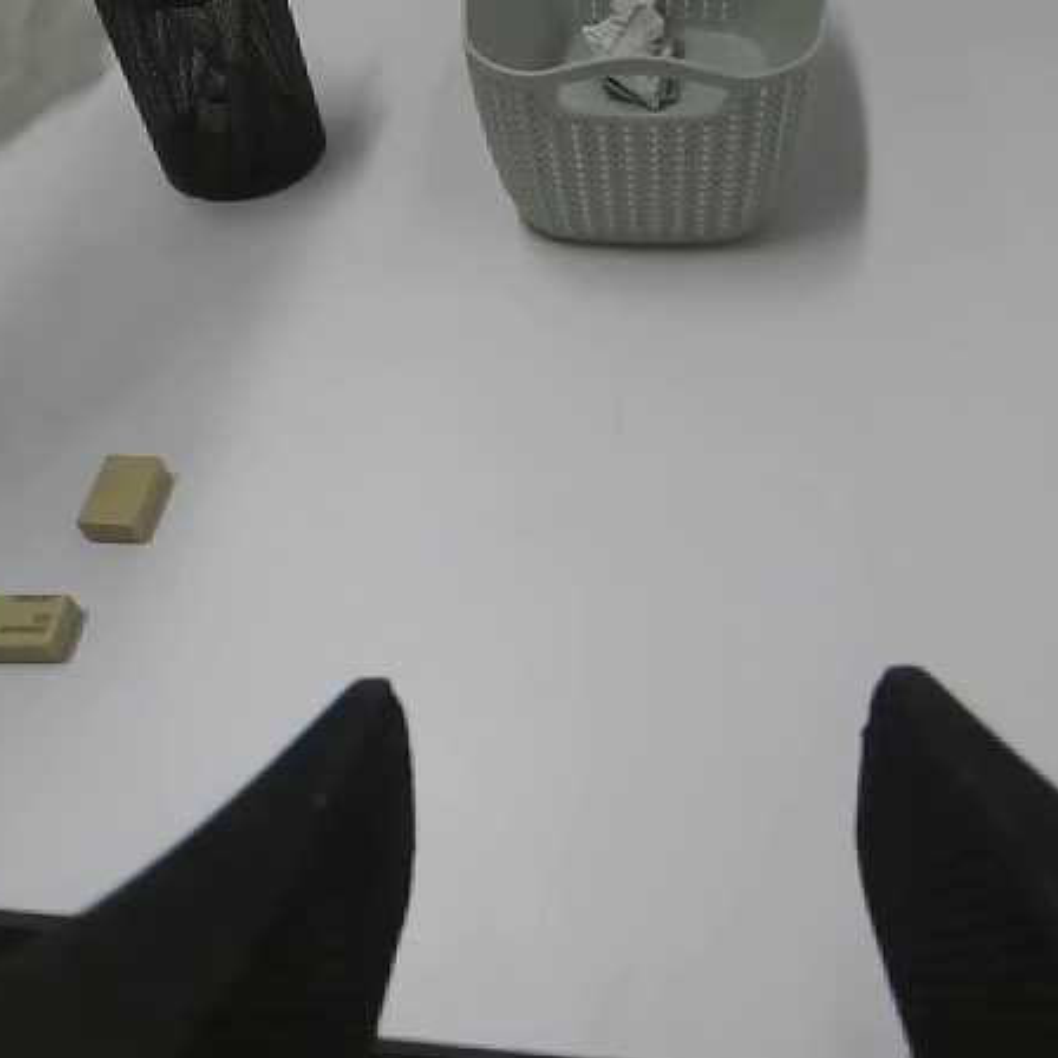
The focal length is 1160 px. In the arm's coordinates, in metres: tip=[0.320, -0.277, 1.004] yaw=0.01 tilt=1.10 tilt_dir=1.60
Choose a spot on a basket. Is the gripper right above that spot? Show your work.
Basket: pixel (603, 171)
Spot straight below the gripper: below the picture
Error right in the picture ~ -0.014 m
Error up in the picture ~ 0.351 m
Picture right, in the arm's axes = (cos(yaw), sin(yaw)) = (cos(0.01), sin(0.01)) = (1.000, 0.010)
Picture up, in the arm's axes = (-sin(yaw), cos(yaw)) = (-0.010, 1.000)
Move = error right * picture right + error up * picture up = -0.014 * (1.000, 0.010) + 0.351 * (-0.010, 1.000) = (-0.018, 0.351) m
Goal = tip + move = (0.320, -0.277) + (-0.018, 0.351) = (0.302, 0.074) m
Length of the move = sqrt((-0.018)**2 + 0.351**2) = 0.351 m
Lined up (within 0.02 m)? 0.351 >= 0.02, so no
